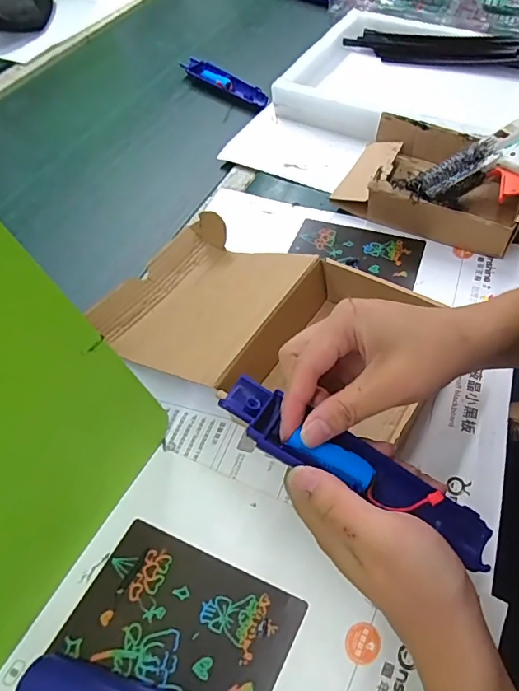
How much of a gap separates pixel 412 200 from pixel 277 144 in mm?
231

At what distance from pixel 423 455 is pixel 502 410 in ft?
0.267

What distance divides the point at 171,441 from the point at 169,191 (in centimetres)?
35.5

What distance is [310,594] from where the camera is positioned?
33.4 cm

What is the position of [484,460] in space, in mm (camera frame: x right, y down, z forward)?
(185, 93, 353)

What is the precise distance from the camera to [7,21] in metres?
0.853

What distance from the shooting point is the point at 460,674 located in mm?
203

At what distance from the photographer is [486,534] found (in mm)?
251

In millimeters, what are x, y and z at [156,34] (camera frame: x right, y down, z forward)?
(-159, -546, 882)

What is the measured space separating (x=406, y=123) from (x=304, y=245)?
20.8 centimetres

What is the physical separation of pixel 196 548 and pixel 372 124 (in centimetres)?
52.2

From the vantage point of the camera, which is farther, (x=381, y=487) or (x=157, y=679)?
(x=157, y=679)

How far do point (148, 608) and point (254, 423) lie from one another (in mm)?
180

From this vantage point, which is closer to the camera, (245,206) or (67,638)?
(67,638)

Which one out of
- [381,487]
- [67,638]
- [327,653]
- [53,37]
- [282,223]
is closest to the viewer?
[381,487]

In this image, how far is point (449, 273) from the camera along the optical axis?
0.470m

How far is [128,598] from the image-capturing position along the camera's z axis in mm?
362

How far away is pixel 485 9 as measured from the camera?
2.392 feet

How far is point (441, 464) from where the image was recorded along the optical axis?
359 millimetres

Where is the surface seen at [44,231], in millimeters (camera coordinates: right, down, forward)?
(-230, -133, 620)

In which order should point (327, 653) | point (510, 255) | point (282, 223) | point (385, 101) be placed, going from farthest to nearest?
point (385, 101)
point (282, 223)
point (510, 255)
point (327, 653)

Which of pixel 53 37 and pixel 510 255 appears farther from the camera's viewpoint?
pixel 53 37

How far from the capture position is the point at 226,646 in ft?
1.086
